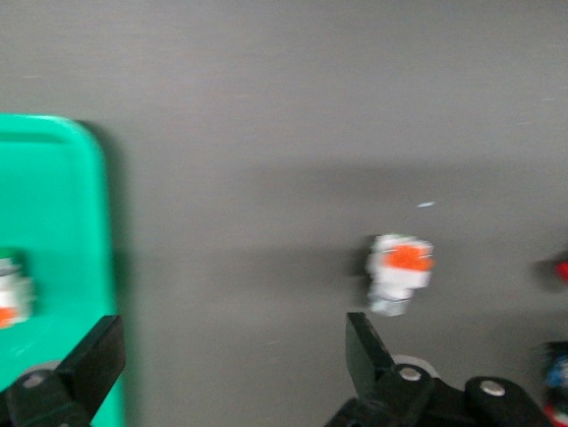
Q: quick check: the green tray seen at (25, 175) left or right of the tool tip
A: Left.
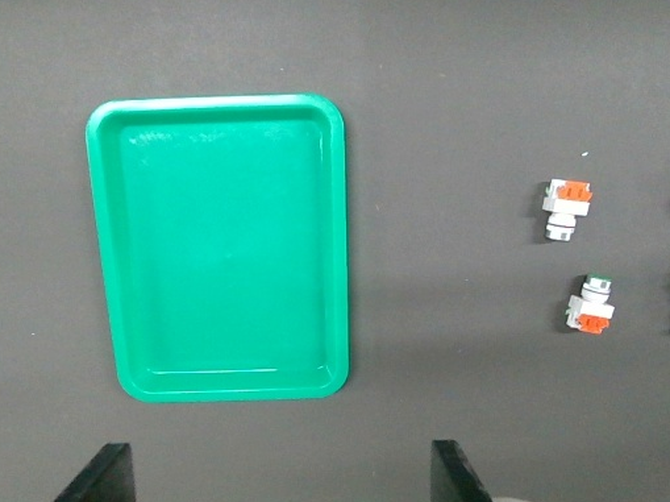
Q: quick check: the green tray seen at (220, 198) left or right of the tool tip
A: Left.
